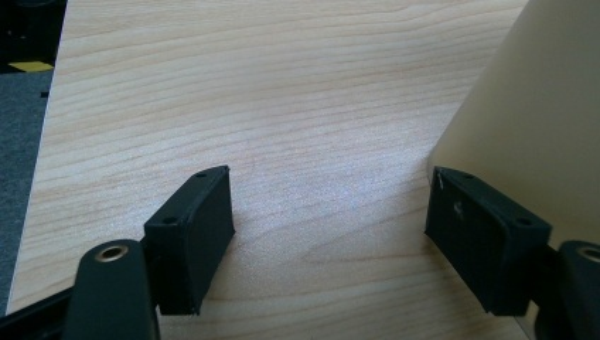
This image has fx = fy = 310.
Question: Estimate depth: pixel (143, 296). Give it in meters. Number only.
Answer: 0.049

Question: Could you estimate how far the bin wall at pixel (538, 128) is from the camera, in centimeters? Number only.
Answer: 7.5

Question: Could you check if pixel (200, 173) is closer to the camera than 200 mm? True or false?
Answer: true

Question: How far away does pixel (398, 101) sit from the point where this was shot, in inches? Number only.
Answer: 5.6

